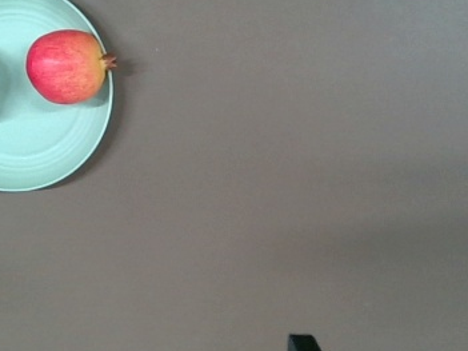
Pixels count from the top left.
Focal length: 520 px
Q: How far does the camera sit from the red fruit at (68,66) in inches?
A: About 19.6 inches
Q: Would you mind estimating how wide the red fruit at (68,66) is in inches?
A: About 3.0 inches
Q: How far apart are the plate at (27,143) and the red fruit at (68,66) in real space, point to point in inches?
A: About 5.0 inches
